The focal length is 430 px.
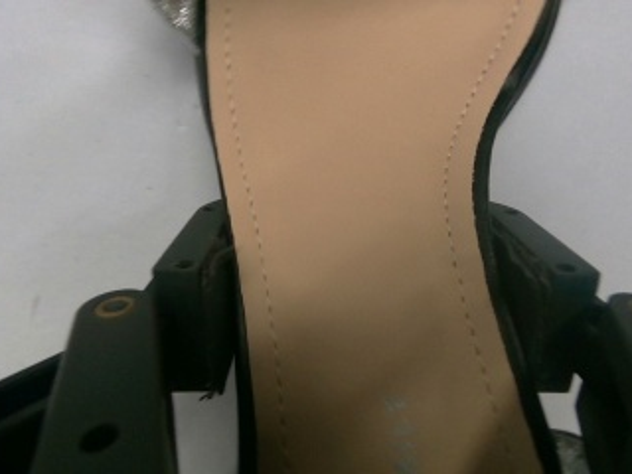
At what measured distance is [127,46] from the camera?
11.0cm

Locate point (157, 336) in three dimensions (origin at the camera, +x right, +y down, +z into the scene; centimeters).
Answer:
(-2.4, 1.5, 6.6)

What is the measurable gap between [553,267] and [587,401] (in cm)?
2.3

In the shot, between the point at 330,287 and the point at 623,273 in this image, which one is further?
the point at 623,273

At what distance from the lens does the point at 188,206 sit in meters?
0.110

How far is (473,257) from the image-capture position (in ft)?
0.269

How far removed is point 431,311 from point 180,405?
0.223 ft

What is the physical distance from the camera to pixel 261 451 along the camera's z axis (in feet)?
0.245

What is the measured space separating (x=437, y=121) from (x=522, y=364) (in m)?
0.049

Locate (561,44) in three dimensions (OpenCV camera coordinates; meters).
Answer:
(0.065, -0.051, 0.111)

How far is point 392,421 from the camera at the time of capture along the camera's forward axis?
0.074 metres

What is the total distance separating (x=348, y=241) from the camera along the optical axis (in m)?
0.083

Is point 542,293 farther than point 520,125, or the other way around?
point 520,125

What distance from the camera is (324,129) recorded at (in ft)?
0.284

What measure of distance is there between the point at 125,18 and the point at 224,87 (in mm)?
46

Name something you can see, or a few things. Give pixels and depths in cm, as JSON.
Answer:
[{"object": "tan insole", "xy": [356, 245], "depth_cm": 8.3}]

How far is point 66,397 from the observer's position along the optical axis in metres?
0.054
